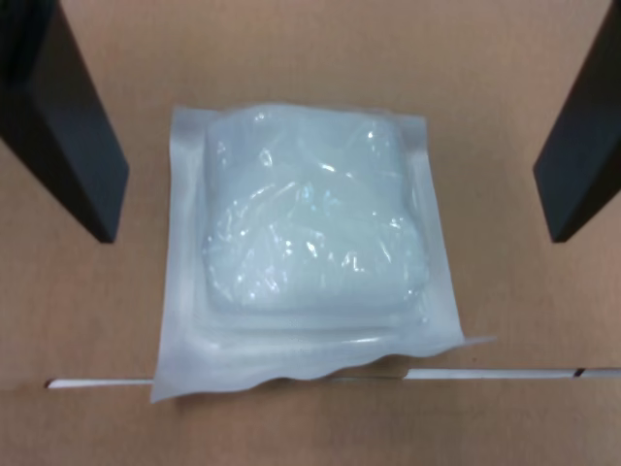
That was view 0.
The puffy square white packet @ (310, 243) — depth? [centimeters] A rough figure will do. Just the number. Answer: 13
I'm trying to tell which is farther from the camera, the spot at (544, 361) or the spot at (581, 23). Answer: spot at (581, 23)
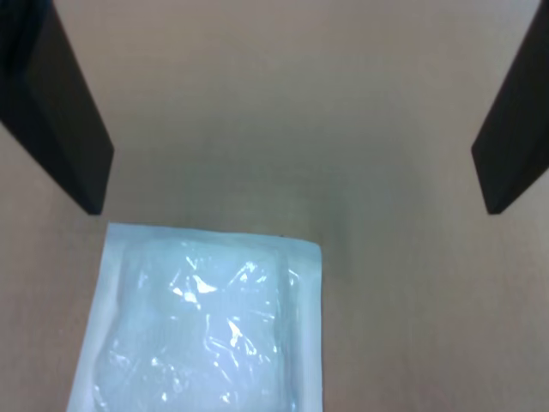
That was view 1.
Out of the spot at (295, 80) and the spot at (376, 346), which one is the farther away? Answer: spot at (295, 80)
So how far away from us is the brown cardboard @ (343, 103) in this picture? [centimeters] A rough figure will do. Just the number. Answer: 22
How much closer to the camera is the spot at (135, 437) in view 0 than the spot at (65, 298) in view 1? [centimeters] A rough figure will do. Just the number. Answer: 4
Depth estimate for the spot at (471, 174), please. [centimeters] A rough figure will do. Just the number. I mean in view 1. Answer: 21
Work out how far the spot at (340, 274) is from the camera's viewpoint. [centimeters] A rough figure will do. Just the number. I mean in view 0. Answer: 13
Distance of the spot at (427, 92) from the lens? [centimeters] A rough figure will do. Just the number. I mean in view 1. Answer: 23
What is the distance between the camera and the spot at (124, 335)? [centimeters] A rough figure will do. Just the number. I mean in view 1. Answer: 14
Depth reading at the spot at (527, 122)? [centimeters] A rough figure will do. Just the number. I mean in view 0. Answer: 19
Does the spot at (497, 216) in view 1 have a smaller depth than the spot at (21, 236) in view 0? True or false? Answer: False
